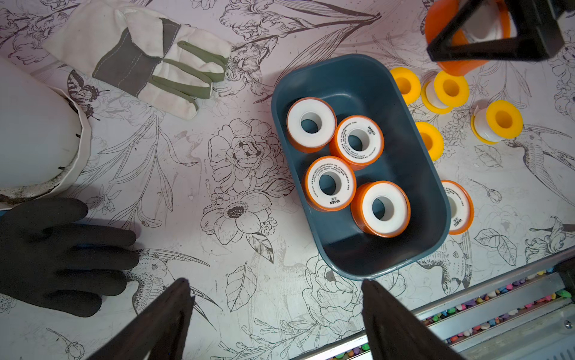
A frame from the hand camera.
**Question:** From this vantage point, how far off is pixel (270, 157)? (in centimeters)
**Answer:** Around 30.4 cm.

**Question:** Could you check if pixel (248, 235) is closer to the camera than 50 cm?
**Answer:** Yes.

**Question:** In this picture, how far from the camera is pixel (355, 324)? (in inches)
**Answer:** Around 10.6 in.

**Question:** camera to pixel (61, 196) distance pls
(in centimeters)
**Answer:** Around 27.9 cm.

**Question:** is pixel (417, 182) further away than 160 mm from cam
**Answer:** Yes.

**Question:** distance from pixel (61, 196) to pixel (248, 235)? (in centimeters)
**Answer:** Around 26.4 cm.

